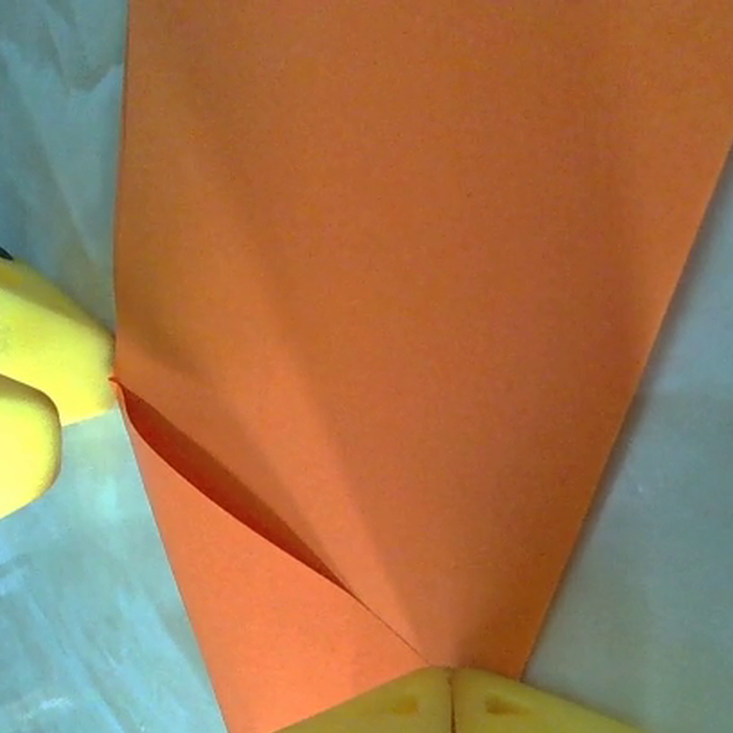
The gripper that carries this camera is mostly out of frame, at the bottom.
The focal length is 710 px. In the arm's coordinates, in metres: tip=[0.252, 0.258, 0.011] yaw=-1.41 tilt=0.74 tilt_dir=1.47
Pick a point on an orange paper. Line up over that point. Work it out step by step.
Orange paper: pixel (412, 216)
Spot straight below the gripper: (459, 699)
Offset right in the picture ~ -0.006 m
Offset up in the picture ~ 0.062 m
Picture right, in the arm's axes = (cos(yaw), sin(yaw)) = (cos(-1.41), sin(-1.41)) = (0.160, -0.987)
Picture up, in the arm's axes = (-sin(yaw), cos(yaw)) = (0.987, 0.160)
Move = offset right * picture right + offset up * picture up = -0.006 * (0.160, -0.987) + 0.062 * (0.987, 0.160) = (0.060, 0.016) m
Goal = tip + move = (0.252, 0.258) + (0.060, 0.016) = (0.312, 0.274) m
Length of the move = sqrt(0.060**2 + 0.016**2) = 0.062 m
Already lined up (within 0.02 m)? 0.062 >= 0.02, so no
